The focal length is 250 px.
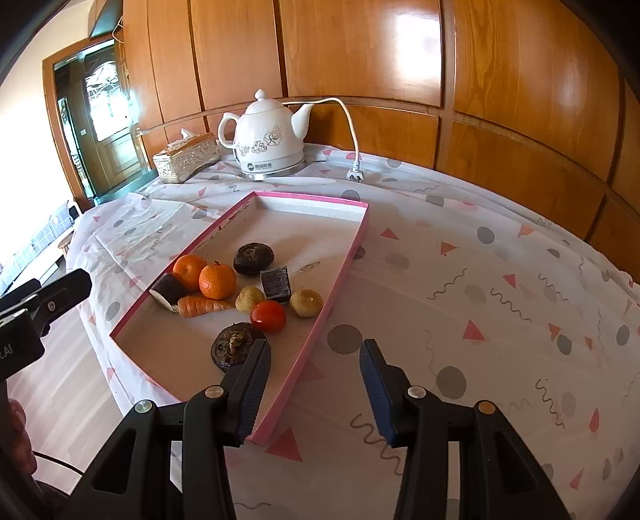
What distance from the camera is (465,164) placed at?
377 millimetres

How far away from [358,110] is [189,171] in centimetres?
46.5

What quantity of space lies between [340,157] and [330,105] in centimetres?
13.0

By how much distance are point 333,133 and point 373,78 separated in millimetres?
168

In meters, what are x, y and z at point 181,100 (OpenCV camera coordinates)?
(-0.521, -0.697, 0.661)

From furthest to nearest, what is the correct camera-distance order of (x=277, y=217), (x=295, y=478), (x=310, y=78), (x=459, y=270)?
(x=310, y=78)
(x=277, y=217)
(x=459, y=270)
(x=295, y=478)

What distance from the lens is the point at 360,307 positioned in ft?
0.765

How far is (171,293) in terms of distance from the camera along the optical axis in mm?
222

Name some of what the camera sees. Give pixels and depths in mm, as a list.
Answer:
- orange carrot (200, 307): 224 mm
- kettle (269, 138): 421 mm
- pink tray (340, 280): 231 mm
- red tomato (268, 316): 201 mm
- patterned tablecloth (480, 280): 254 mm

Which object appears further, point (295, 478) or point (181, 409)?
point (295, 478)

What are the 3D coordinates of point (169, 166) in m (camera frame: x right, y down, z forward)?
(-0.389, -0.301, 0.525)

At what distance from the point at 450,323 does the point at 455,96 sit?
1.325ft

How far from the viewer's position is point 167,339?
21.2 centimetres

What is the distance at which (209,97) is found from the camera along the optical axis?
1.964 feet

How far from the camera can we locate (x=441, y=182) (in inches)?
15.87

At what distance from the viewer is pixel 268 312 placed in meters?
0.202

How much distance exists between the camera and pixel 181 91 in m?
0.626

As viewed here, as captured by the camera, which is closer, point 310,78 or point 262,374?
point 262,374
